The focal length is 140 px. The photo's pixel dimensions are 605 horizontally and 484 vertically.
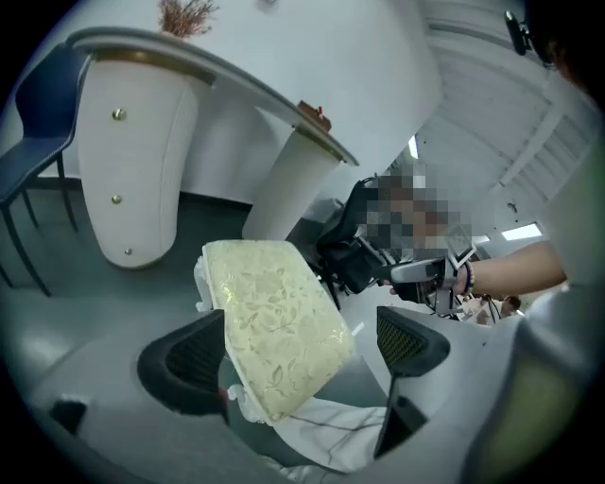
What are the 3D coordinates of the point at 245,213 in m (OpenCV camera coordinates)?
(-0.466, -0.223, 1.123)

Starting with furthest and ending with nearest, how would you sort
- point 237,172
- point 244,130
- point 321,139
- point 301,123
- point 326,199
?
point 326,199, point 237,172, point 244,130, point 321,139, point 301,123

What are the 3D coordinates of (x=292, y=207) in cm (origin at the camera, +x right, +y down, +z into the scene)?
(-4.8, -17.0, 73.1)

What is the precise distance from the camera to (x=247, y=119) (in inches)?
25.78

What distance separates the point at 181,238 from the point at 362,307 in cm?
179.0

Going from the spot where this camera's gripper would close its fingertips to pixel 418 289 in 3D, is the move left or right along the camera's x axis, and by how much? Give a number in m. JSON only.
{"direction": "right", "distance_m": 0.213}

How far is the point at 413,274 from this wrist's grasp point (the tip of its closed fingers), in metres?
0.171

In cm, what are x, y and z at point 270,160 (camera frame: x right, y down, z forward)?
(-22.1, -57.2, 93.1)

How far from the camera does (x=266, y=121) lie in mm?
712

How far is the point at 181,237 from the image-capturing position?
2.138 ft

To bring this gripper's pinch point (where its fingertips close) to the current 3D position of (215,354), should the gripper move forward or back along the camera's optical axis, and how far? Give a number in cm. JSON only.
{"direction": "back", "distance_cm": 5.4}

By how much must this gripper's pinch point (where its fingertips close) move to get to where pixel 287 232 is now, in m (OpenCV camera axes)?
(-0.092, -0.102, 0.749)

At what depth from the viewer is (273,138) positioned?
818 mm

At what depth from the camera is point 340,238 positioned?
4.049 feet

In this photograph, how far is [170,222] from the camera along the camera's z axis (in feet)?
1.607

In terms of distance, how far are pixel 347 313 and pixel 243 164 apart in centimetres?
161.9

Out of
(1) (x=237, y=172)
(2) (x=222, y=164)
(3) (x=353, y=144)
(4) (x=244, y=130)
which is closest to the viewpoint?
(4) (x=244, y=130)

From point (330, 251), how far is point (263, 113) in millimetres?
1135

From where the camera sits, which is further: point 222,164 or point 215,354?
point 222,164

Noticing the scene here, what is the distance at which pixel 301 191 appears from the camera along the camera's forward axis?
674mm

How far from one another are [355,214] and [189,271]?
1.191m

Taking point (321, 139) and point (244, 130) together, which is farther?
point (244, 130)

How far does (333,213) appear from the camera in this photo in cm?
180.6

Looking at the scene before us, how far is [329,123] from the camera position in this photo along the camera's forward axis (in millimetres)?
633

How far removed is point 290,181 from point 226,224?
56.7 centimetres

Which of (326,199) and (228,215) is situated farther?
(326,199)

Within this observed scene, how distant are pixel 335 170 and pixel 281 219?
2.906 feet
